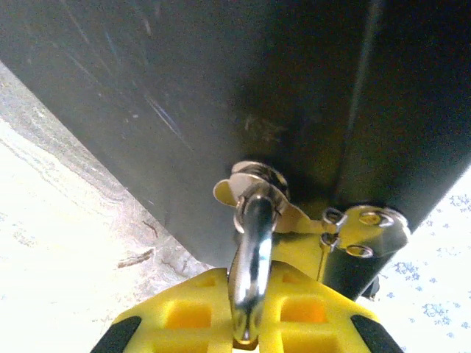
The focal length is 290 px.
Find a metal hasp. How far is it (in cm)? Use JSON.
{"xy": [259, 187], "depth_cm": 7.0}
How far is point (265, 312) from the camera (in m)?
0.07
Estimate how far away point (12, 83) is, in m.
0.07
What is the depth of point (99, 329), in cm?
13.2
